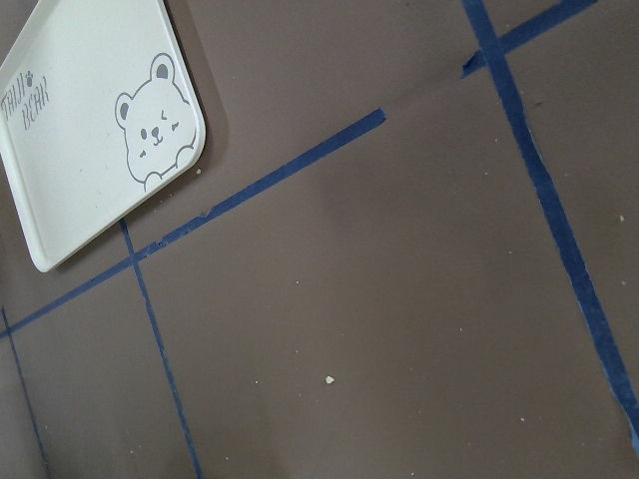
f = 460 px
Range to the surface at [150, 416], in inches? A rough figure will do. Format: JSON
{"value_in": 20}
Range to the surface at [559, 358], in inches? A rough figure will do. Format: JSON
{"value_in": 10}
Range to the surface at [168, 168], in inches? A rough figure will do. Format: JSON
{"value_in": 17}
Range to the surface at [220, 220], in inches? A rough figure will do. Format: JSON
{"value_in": 16}
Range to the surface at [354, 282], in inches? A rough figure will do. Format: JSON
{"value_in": 13}
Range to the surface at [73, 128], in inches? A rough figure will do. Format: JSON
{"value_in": 21}
